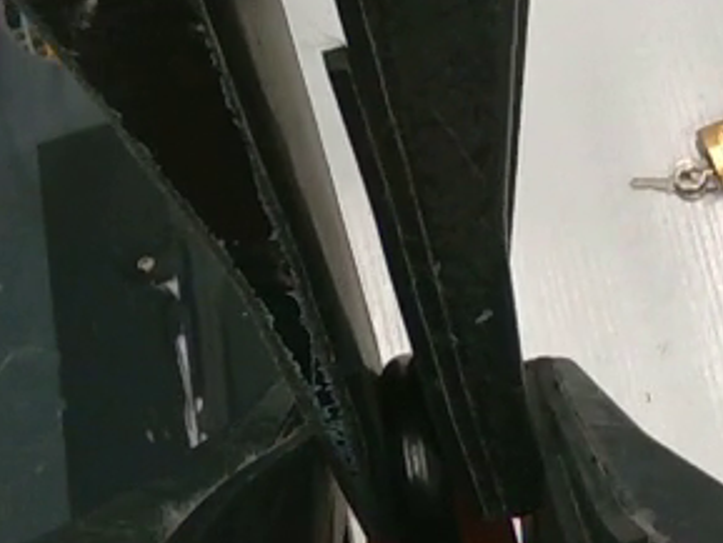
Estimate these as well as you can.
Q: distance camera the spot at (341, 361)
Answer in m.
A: About 0.102 meters from the camera.
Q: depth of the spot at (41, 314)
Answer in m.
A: Close to 0.529 meters.
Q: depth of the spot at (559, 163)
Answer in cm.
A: Estimated at 46.2 centimeters.
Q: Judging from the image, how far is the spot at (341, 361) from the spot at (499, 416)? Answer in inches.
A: It comes to 0.7 inches.
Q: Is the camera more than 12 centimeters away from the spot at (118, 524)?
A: No
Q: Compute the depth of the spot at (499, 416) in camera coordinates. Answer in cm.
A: I'd say 10.5 centimeters.
